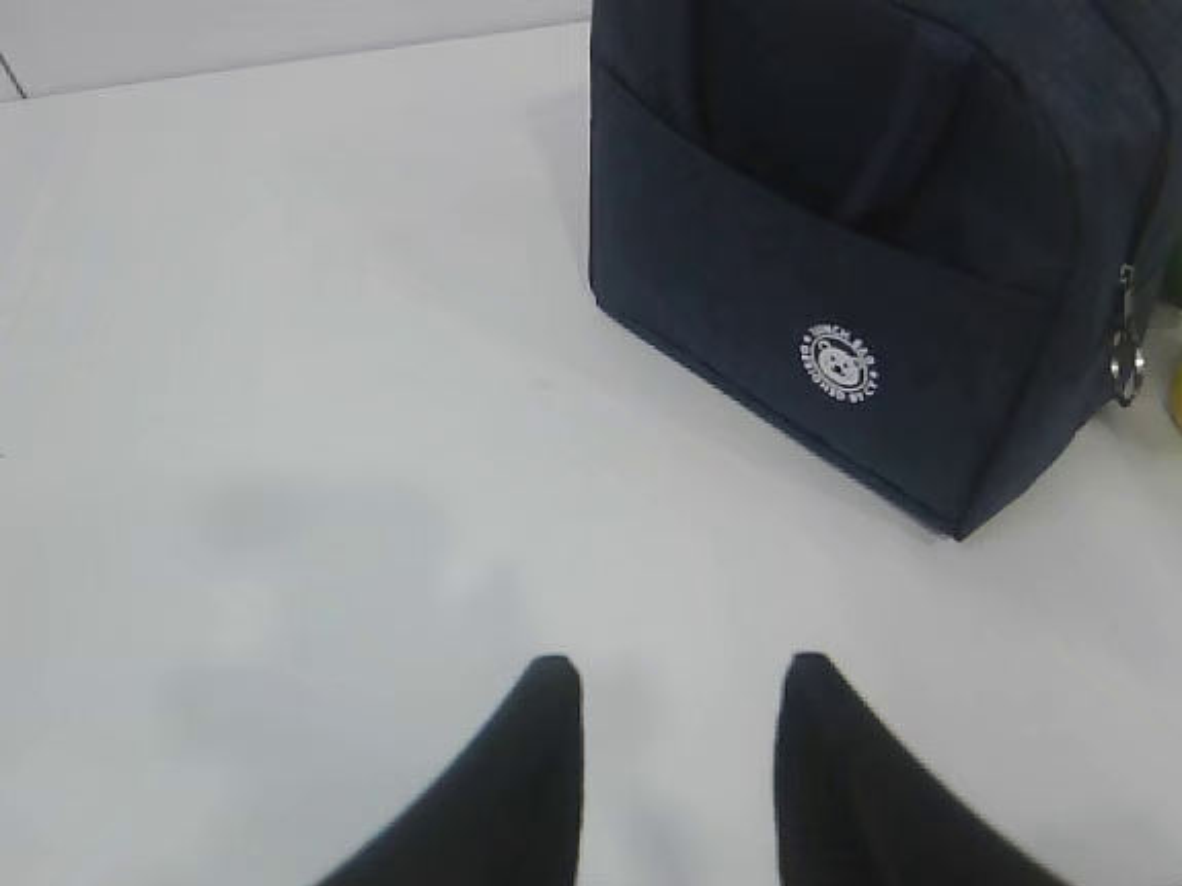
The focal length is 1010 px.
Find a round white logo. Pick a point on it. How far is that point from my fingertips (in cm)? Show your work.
Where the fingertips would meet: pixel (676, 726), depth ≈ 12.0 cm
Round white logo: pixel (837, 360), depth ≈ 37.3 cm
Ahead = object depth - fingertip depth = 37.3 - 12.0 = 25.3 cm
Right of the fingertips ≈ 6.4 cm
Down from the fingertips ≈ -6.8 cm
Total distance = sqrt(ahead^2 + right^2 + down^2) = sqrt(25.3^2 + 6.4^2 + (-6.8)^2) = 27.0 cm
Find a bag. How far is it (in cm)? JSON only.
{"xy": [893, 216], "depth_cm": 32.6}
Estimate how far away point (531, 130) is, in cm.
57.1
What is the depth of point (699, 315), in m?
0.422
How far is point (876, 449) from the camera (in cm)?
39.2
